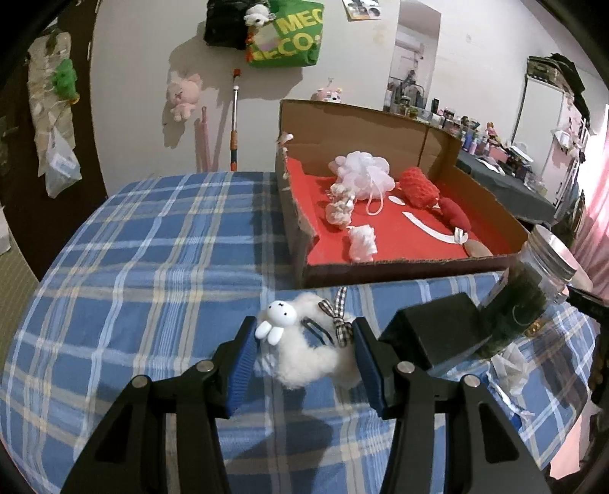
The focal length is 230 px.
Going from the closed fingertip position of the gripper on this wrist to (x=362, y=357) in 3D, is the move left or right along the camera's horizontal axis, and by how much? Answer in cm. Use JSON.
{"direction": "right", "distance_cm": 2.6}

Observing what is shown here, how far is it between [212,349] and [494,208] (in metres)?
0.452

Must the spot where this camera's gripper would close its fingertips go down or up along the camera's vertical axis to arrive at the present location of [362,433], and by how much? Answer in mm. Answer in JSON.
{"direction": "down", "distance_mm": 78}

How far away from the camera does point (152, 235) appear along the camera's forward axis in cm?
24.3

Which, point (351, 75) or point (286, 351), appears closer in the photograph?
point (286, 351)

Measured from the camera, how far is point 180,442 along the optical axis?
4.0 cm

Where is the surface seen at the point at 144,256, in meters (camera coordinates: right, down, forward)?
(-0.179, -0.008, 0.216)

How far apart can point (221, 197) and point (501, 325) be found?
374 mm

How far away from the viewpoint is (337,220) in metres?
0.264

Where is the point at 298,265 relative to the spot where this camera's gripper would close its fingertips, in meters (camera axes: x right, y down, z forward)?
(-0.006, -0.033, 0.069)

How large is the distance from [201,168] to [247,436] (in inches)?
54.31

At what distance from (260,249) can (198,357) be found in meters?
0.130

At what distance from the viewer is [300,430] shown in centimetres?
11.8

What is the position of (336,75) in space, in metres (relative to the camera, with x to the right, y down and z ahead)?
(0.166, -0.994, 0.924)

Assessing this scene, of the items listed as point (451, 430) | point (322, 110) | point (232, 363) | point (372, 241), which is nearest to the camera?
point (451, 430)

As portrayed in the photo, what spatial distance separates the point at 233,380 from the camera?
74 mm

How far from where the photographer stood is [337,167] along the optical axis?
33.8 cm

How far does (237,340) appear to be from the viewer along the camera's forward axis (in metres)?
0.093

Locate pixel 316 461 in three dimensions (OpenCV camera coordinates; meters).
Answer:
(0.007, 0.124, 0.107)

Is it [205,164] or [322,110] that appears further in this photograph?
[205,164]

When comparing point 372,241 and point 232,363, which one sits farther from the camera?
point 372,241

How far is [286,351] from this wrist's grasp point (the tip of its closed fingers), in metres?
0.030

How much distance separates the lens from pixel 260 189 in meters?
0.346

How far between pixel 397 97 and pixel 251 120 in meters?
0.852

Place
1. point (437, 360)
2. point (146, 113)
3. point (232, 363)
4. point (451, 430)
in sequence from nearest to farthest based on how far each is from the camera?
point (451, 430)
point (232, 363)
point (437, 360)
point (146, 113)

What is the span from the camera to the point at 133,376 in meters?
0.126

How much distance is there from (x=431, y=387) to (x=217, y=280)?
188 mm
